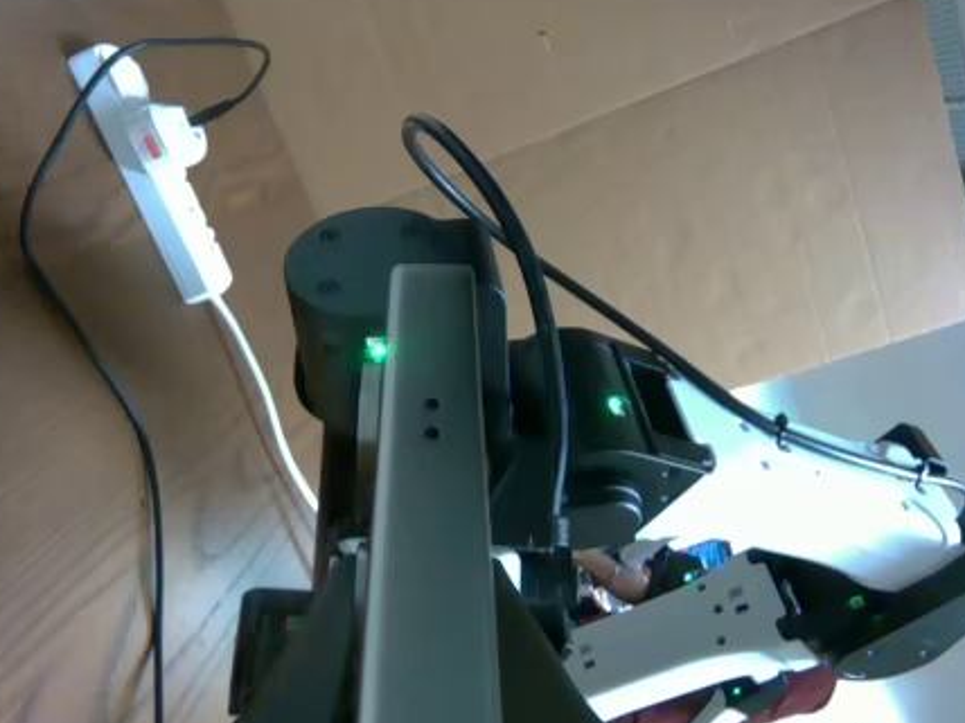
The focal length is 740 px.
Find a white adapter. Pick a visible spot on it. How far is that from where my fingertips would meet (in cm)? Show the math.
Where the fingertips would meet: pixel (433, 596), depth ≈ 9.5 cm
White adapter: pixel (156, 145), depth ≈ 54.8 cm
Forward = object depth - fingertip depth = 54.8 - 9.5 = 45.3 cm
Right of the fingertips ≈ -21.3 cm
Down from the fingertips ≈ -17.8 cm
Distance = sqrt(forward^2 + right^2 + down^2) = sqrt(45.3^2 + (-21.3)^2 + (-17.8)^2) = 53.1 cm
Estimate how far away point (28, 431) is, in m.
0.39
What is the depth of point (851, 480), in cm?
32.8
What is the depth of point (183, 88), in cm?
74.5
